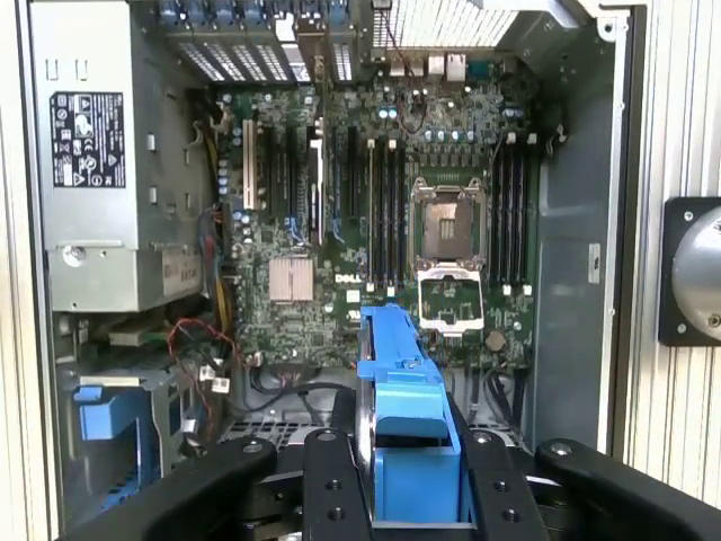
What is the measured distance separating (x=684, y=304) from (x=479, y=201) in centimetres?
24.5

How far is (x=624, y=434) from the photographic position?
0.31 m

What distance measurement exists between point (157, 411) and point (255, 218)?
0.20 meters

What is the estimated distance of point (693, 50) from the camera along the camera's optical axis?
45.4cm

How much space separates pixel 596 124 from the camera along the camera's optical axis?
1.076ft

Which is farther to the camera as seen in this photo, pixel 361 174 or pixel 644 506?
pixel 361 174

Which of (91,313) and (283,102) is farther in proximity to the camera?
(283,102)

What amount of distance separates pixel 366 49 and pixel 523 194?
20.3 centimetres

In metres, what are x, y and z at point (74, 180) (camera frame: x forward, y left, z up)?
(0.302, 0.196, 0.065)

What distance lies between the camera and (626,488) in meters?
0.09

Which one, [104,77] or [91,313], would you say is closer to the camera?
[104,77]

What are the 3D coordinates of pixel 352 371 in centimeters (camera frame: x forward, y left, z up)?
(46.5, 1.0, -9.9)

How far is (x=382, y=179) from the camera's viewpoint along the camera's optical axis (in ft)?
1.44

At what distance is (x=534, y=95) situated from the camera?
0.43 m

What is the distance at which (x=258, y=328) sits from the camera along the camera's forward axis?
45.7cm

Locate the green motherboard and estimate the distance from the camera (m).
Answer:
(337, 225), 0.443 m

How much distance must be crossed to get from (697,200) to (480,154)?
238 millimetres

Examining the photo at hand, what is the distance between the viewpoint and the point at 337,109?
436mm
